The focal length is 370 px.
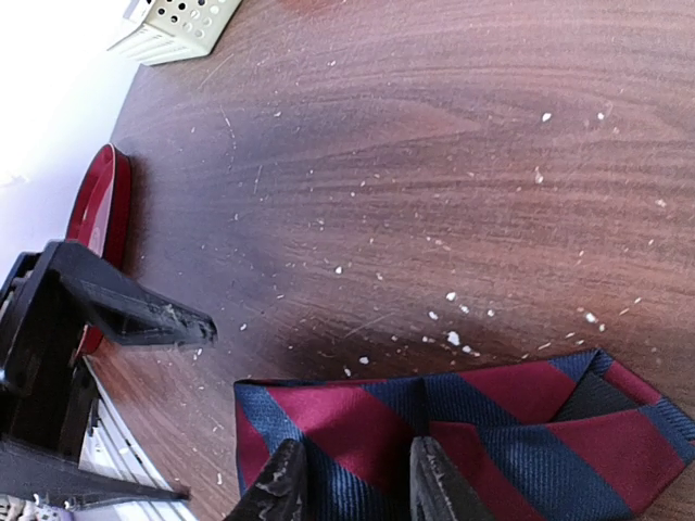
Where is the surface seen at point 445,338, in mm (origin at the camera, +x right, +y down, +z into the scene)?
(34, 29, 130)

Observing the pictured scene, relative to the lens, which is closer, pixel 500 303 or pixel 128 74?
pixel 500 303

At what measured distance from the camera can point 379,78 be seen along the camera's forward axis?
0.569 ft

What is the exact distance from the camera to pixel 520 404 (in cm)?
10.0

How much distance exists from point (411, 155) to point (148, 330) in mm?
147

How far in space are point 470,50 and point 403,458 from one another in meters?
0.164

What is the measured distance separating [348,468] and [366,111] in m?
0.156

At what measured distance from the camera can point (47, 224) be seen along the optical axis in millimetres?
498

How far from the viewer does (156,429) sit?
248 mm

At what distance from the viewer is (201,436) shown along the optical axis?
0.209 m

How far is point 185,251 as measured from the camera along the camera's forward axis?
0.256 metres

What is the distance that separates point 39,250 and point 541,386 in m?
0.744

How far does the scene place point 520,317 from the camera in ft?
0.379

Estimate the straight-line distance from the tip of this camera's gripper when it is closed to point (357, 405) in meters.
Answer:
0.016

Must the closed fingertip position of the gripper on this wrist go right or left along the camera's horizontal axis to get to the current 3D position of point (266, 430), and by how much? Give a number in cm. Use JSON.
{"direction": "left", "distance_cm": 2.8}

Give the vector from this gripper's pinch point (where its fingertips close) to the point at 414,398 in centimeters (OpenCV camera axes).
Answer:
(1.6, -1.5, 0.6)

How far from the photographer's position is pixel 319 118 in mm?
193

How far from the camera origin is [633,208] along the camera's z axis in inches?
3.81

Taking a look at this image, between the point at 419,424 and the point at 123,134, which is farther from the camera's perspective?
the point at 123,134

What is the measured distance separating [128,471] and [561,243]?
0.400 m

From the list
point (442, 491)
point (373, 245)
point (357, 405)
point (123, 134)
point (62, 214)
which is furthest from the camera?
point (62, 214)

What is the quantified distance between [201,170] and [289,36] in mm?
122

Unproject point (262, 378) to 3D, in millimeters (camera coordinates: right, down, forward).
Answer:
(-47, 63, 183)

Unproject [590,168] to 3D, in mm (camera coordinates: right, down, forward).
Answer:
(83, -31, 108)

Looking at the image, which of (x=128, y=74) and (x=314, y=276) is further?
(x=128, y=74)

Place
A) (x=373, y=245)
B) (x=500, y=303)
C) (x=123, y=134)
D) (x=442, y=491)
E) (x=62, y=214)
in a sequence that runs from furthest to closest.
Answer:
1. (x=62, y=214)
2. (x=123, y=134)
3. (x=373, y=245)
4. (x=500, y=303)
5. (x=442, y=491)

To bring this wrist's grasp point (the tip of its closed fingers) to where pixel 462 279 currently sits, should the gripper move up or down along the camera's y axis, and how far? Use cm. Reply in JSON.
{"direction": "up", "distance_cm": 4.7}
